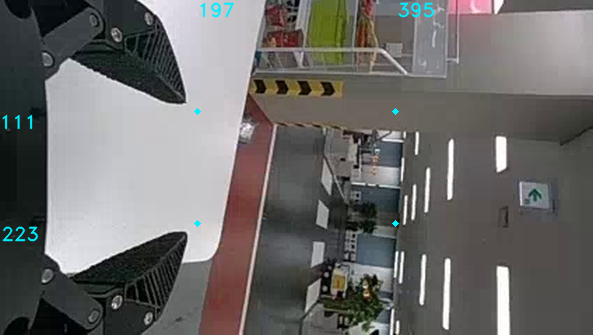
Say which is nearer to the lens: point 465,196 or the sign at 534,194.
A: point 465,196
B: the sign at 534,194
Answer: B
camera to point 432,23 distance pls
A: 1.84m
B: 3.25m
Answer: A
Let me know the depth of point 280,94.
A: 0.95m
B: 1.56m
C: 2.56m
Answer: C
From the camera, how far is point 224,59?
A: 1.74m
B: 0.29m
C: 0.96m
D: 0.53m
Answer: D
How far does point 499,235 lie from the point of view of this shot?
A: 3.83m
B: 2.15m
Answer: A
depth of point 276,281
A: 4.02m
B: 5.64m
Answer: A
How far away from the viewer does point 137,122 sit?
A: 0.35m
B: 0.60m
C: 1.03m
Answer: A
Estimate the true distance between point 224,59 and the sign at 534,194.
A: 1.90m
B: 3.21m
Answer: B
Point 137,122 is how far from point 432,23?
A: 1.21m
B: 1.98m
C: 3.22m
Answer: B
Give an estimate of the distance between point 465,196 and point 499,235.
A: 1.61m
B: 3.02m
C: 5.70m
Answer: A
